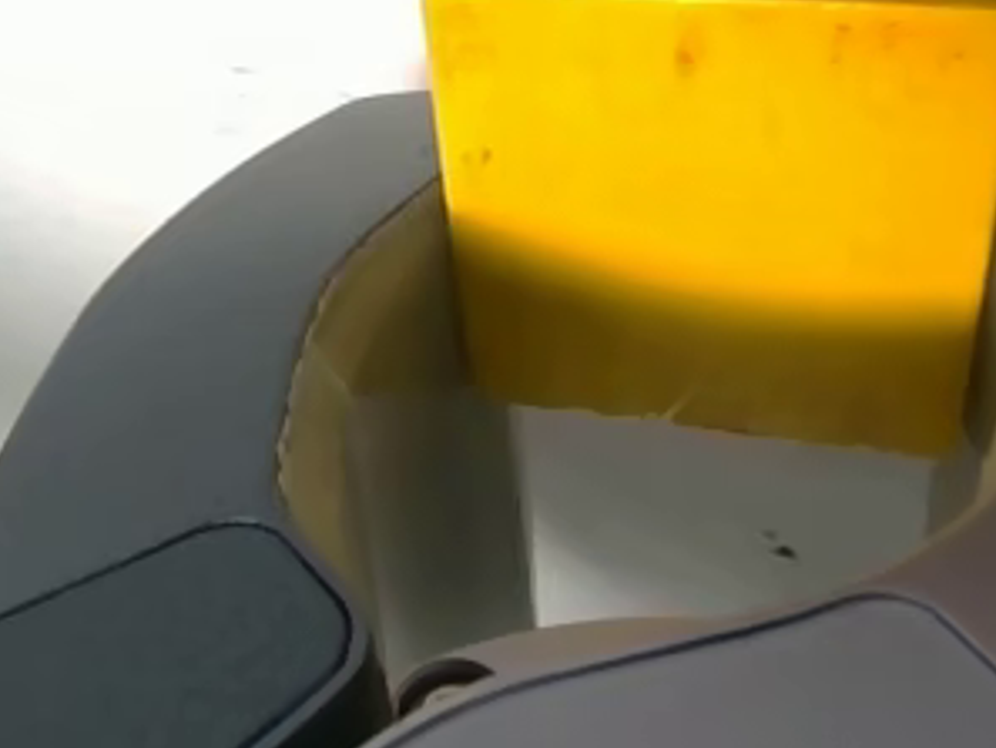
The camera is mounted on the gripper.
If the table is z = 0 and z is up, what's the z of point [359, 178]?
Approximately 43 mm
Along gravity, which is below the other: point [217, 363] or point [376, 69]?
Point [376, 69]
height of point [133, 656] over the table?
Approximately 89 mm
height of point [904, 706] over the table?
Approximately 85 mm
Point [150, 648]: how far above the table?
Approximately 88 mm
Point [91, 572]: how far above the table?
Approximately 85 mm
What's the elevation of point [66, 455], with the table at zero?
Approximately 77 mm
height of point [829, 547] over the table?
Approximately 0 mm
